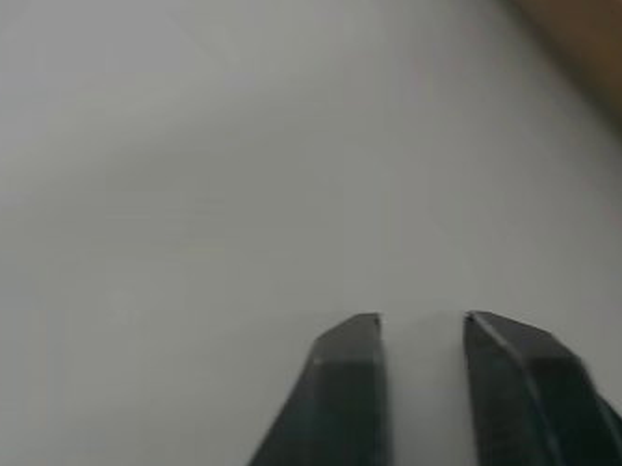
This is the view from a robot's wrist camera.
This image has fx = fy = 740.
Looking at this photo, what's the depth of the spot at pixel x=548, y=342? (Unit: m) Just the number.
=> 0.077
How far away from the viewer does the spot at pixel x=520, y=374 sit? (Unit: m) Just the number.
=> 0.071
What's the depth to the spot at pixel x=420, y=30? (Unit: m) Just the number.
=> 0.133
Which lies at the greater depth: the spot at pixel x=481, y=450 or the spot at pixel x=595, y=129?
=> spot at pixel x=595, y=129
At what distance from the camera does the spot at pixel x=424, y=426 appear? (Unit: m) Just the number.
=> 0.092
